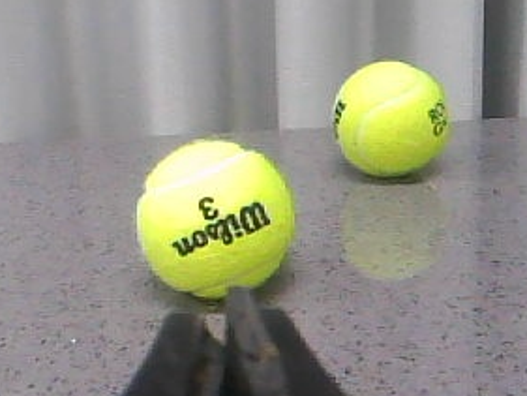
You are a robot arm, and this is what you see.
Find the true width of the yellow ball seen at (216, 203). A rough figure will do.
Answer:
0.06 meters.
